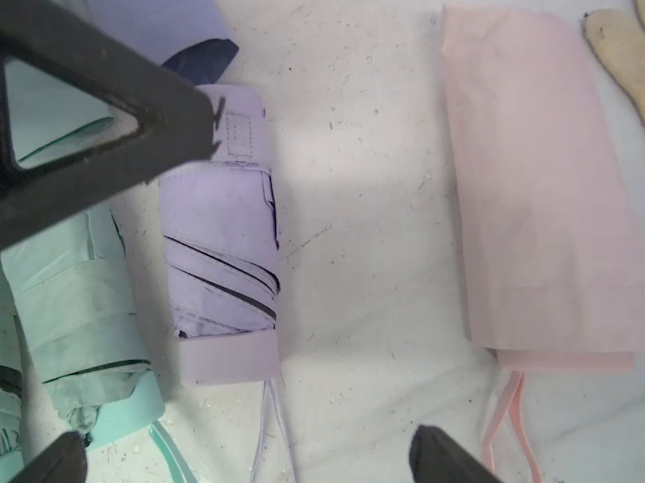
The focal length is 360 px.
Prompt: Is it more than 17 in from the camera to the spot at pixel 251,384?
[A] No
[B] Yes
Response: A

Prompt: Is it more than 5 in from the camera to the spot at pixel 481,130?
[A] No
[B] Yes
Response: B

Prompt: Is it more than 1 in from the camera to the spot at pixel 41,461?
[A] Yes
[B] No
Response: A

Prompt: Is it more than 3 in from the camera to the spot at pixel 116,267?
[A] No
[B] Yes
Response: B

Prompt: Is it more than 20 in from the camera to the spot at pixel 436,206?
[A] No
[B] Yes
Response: A

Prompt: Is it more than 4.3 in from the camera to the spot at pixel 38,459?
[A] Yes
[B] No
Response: B

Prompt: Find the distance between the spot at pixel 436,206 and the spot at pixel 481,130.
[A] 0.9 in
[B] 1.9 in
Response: B

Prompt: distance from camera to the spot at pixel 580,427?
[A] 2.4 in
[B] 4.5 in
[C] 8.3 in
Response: C

